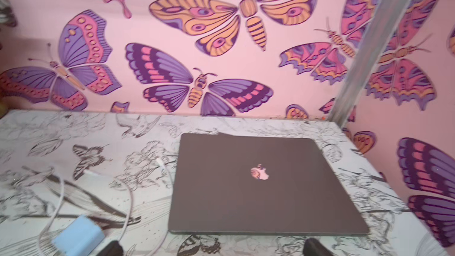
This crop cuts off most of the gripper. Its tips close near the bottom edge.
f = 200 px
What lateral offset separates the dark laptop at x=260, y=186 from the gripper's fingertips? Give it in cm. Answer in a sentence.
Answer:
I need to move sideways to line up with the dark laptop at x=260, y=186, and the move is 8.2 centimetres right.
How far does the TCP still need to travel forward to reach the level of the dark laptop at x=260, y=186? Give it in cm. Answer in a sentence.
Answer:
The remaining forward travel before the fingers are even with the dark laptop at x=260, y=186 is 21.9 centimetres.
